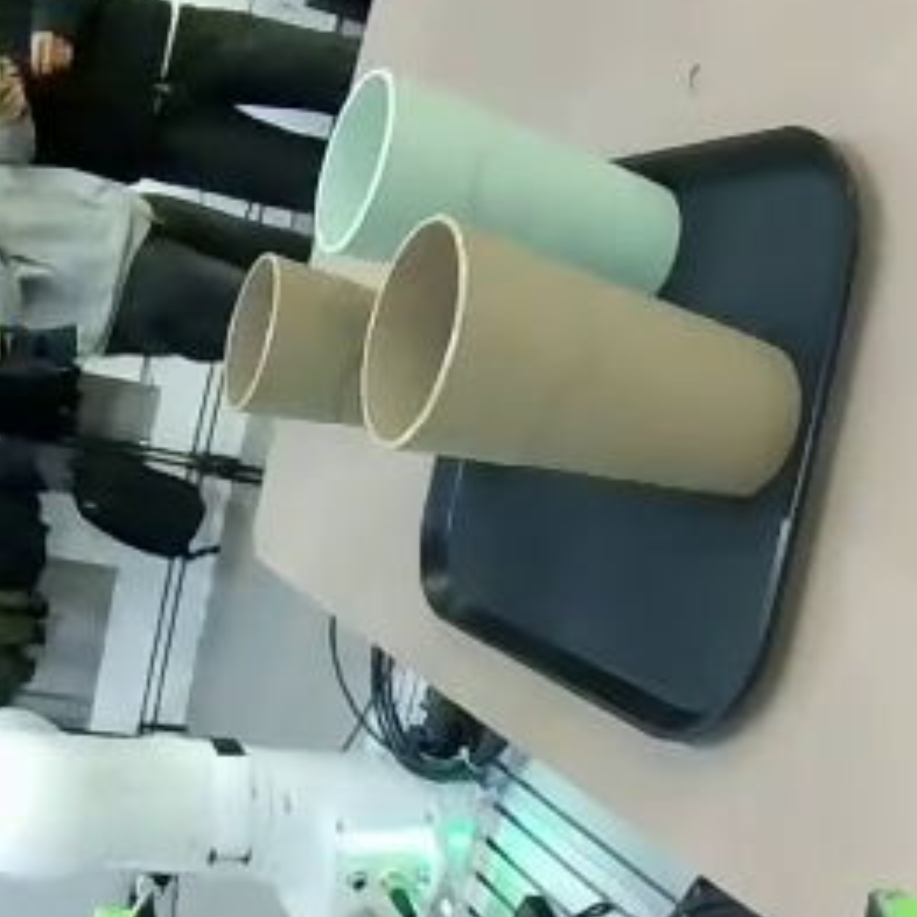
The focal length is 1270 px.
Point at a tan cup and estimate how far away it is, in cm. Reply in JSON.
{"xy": [512, 358], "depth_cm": 42.6}
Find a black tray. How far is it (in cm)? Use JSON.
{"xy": [628, 589], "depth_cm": 58.8}
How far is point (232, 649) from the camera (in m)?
4.151
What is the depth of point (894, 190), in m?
0.463
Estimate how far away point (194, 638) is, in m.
4.523
